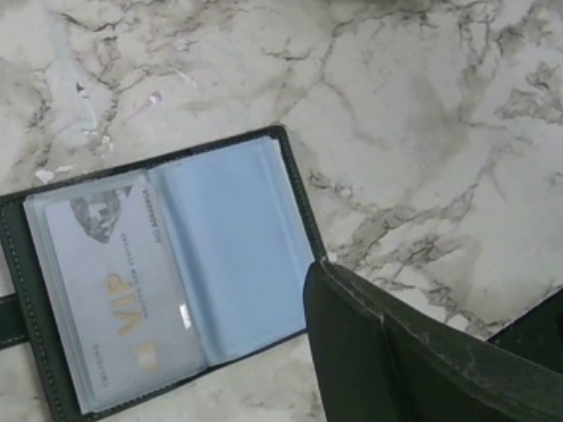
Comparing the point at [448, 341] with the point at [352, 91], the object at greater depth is the point at [352, 91].
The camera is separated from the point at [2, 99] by 28.9 centimeters.
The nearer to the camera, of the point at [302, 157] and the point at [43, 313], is the point at [43, 313].
